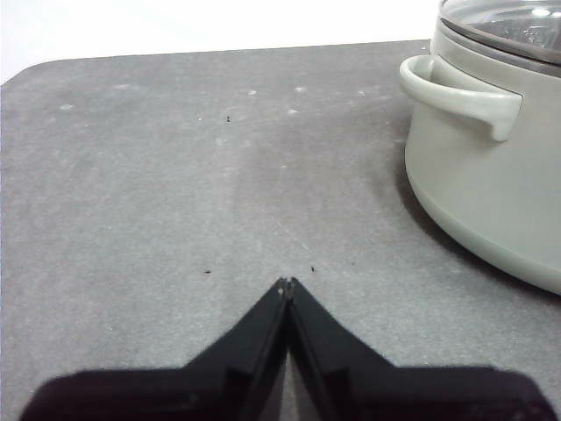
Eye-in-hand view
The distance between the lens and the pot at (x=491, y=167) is 9 inches.
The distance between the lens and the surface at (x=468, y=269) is 11 inches.
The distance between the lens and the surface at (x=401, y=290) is 10 inches.
